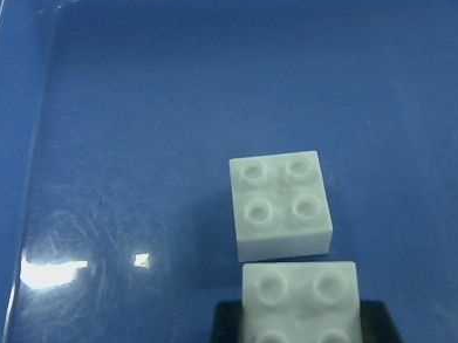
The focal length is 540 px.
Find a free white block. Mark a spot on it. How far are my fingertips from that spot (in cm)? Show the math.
Where the fingertips would meet: at (300, 335), depth ~ 16.0 cm
Free white block: at (282, 214), depth ~ 18.3 cm
Ahead = object depth - fingertip depth = 18.3 - 16.0 = 2.3 cm
Right of the fingertips ~ -0.4 cm
Down from the fingertips ~ -3.2 cm
Total distance = sqrt(ahead**2 + right**2 + down**2) = sqrt(2.3**2 + (-0.4)**2 + (-3.2)**2) = 4.0 cm
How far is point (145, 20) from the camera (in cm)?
26.3
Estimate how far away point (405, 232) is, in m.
0.201
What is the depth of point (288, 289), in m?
0.150
